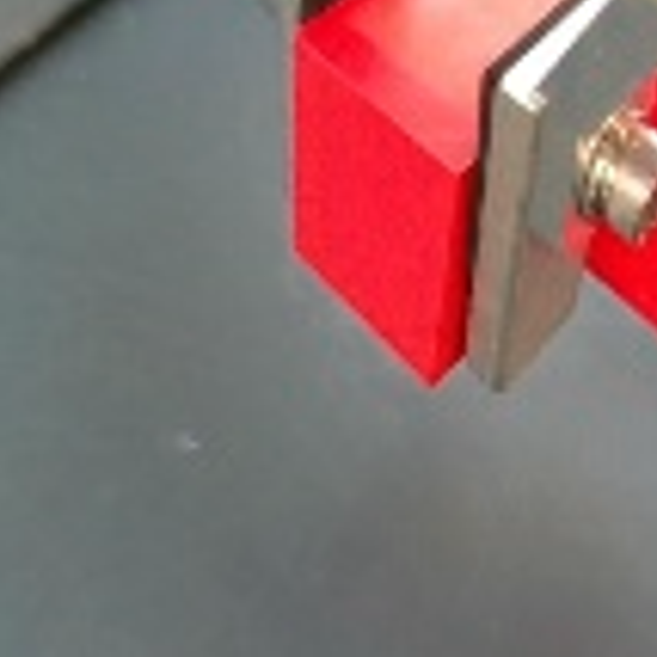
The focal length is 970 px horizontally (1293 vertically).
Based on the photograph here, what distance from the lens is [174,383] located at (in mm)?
265

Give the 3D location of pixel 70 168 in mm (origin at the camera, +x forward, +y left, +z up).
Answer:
(315, 83, 38)

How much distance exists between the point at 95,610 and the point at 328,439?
0.067m

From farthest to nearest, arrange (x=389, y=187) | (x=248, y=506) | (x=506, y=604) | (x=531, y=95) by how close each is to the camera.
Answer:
(x=248, y=506), (x=506, y=604), (x=389, y=187), (x=531, y=95)

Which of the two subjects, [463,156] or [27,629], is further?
[27,629]

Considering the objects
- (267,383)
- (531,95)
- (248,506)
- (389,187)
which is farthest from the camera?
(267,383)

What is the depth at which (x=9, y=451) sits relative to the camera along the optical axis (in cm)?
25.7

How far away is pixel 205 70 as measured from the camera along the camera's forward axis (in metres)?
0.337

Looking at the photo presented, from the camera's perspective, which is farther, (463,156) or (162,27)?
(162,27)

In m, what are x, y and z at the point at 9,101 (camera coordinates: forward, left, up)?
(0.335, 0.108, 0.057)

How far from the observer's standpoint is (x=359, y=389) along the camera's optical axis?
0.259m

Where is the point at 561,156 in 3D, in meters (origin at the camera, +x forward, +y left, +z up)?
(0.120, -0.029, 0.016)

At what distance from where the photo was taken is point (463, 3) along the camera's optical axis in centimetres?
15.1

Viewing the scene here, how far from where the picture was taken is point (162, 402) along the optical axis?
26.2 centimetres

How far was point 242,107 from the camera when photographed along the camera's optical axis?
32.5 cm

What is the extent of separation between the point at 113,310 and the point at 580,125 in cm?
18.8

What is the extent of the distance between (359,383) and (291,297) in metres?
0.032

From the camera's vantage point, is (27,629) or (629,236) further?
(27,629)

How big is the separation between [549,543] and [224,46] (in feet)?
0.601

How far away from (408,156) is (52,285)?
0.178 m

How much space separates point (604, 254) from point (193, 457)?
12.6 cm

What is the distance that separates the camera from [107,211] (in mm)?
303

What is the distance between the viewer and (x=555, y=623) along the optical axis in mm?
218
